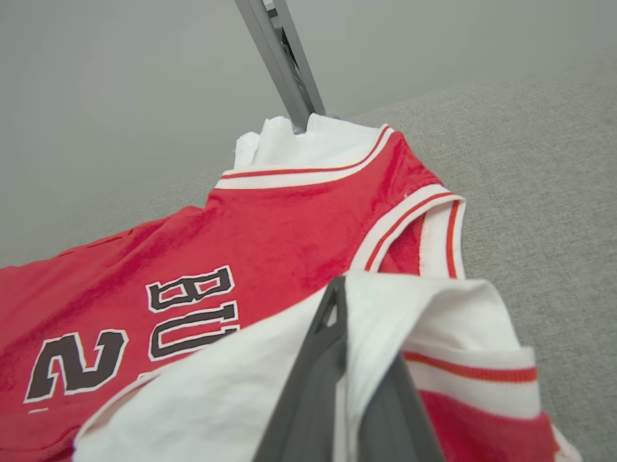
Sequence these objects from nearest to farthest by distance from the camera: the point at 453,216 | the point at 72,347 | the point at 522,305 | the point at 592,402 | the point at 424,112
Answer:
the point at 592,402 < the point at 522,305 < the point at 453,216 < the point at 72,347 < the point at 424,112

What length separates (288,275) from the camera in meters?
0.184

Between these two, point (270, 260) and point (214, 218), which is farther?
point (214, 218)

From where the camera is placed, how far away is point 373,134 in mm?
239

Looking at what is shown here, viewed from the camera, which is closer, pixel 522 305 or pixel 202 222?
pixel 522 305

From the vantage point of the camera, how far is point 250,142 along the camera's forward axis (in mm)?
282

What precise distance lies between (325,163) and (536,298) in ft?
0.532

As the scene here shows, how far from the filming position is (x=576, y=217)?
0.151 meters

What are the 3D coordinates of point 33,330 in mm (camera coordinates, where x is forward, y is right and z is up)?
(234, -192, -69)

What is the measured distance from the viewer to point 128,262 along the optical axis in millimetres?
242

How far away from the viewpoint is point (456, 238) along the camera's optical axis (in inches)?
6.42

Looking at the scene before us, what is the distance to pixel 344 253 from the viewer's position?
6.96 inches

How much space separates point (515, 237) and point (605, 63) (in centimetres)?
23.1

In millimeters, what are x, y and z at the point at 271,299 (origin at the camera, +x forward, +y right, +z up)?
(177, -20, -38)

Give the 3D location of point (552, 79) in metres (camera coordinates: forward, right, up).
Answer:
(0.250, 0.213, 0.134)

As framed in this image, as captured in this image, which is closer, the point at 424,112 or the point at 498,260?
the point at 498,260

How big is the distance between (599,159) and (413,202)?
120 millimetres

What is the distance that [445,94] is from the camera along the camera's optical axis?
0.291m

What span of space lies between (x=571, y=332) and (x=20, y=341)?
33.3 cm

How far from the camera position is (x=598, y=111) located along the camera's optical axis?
200mm

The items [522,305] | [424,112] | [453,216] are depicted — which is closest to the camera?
[522,305]

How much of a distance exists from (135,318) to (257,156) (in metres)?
0.147

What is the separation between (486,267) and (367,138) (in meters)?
0.131
